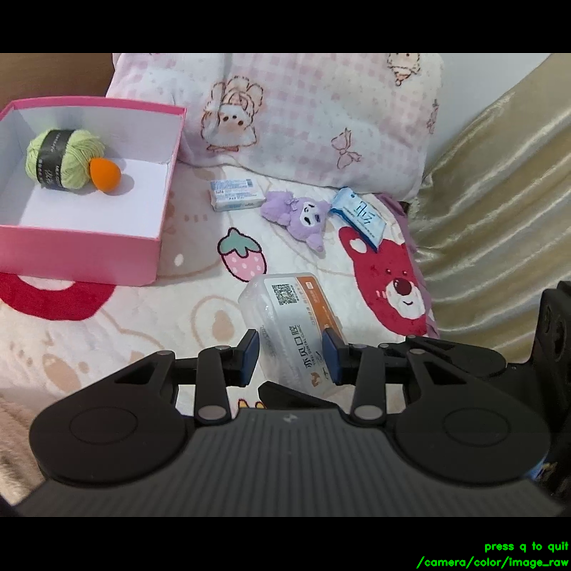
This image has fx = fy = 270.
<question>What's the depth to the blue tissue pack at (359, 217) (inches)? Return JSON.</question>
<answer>{"answer_in": 19}</answer>
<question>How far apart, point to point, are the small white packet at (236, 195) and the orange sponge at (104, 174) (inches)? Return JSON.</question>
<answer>{"answer_in": 8}</answer>
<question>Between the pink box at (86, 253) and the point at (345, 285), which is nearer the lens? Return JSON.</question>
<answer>{"answer": "pink box at (86, 253)"}</answer>
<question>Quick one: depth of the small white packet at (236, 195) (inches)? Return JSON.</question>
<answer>{"answer_in": 14}</answer>
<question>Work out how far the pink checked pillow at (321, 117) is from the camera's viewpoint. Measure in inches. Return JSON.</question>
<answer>{"answer_in": 15}</answer>
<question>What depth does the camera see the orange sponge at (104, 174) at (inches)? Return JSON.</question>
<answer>{"answer_in": 10}</answer>
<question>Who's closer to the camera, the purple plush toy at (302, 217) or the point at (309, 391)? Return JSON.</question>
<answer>{"answer": "point at (309, 391)"}</answer>
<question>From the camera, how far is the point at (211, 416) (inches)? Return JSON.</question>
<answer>{"answer_in": 2}</answer>
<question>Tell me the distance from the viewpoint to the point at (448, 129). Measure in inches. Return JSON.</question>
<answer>{"answer_in": 26}</answer>
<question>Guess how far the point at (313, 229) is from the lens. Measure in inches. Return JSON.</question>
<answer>{"answer_in": 15}</answer>
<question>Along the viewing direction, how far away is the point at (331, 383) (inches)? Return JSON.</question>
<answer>{"answer_in": 6}</answer>
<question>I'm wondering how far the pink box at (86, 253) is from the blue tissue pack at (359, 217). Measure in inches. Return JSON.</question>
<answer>{"answer_in": 17}</answer>
